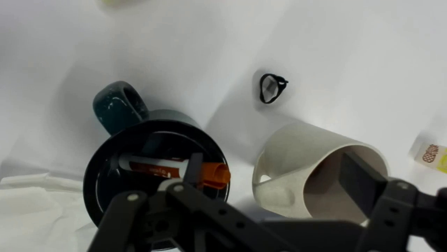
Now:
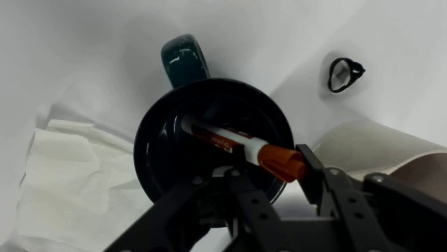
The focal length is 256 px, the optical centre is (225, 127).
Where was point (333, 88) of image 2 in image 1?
[265, 100]
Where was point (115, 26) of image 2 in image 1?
[53, 78]
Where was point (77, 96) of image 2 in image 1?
[26, 150]
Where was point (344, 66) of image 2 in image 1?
[271, 79]
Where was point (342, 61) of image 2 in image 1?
[269, 76]
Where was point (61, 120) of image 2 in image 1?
[13, 176]
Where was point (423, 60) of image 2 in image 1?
[334, 64]
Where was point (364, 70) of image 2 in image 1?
[286, 81]
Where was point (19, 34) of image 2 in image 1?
out of view
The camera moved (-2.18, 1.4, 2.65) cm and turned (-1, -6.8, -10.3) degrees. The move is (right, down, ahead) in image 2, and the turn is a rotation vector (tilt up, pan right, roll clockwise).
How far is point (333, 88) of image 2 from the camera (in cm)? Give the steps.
In image 1: (265, 100)
Lens distortion: small
Without the rotation = (265, 100) rotated by (1, 6.8, 10.3) degrees = (302, 105)
Disparity in x = 302 - 333 = -31 px
Pixels from centre = 302 - 225 = 77 px
Depth = (focal length * move right - pixels from centre * move ahead) / disparity = (256 * (-2.18) - 77 * 2.65) / (-31) = (-558.08 - 204.05) / (-31) = -762.13 / (-31) = 24.6 cm
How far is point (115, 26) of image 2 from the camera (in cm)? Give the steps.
In image 1: (53, 78)
Lens distortion: small
Without the rotation = (53, 78) rotated by (1, 6.8, 10.3) degrees = (104, 51)
Disparity in y = 51 - 26 = 25 px
Pixels from centre = 51 - 127 = -76 px
Depth = (focal length * move down - pixels from centre * move ahead) / disparity = (256 * 1.4 - (-76) * 2.65) / 25 = (358.4 - (-201.4)) / 25 = 559.8 / 25 = 22.4 cm
